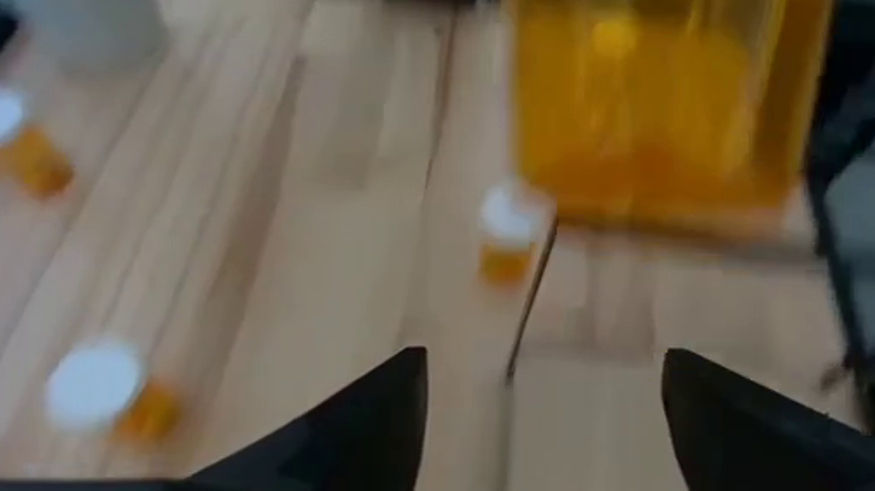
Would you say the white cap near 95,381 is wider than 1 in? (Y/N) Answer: Y.
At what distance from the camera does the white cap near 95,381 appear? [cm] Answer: About 30 cm.
